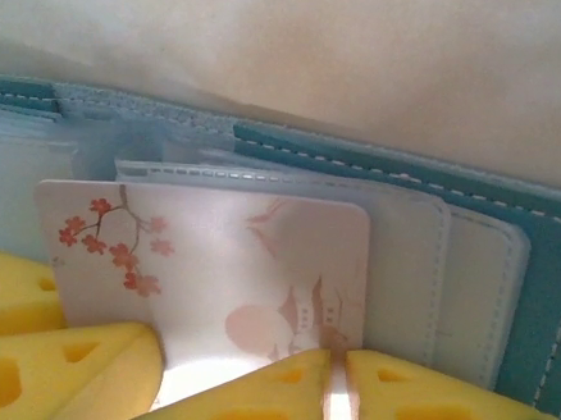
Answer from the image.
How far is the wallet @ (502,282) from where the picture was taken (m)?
0.073
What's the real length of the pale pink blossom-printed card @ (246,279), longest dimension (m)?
0.053
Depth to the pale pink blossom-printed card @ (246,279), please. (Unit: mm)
85
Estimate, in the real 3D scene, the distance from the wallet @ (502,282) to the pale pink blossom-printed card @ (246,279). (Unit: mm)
41
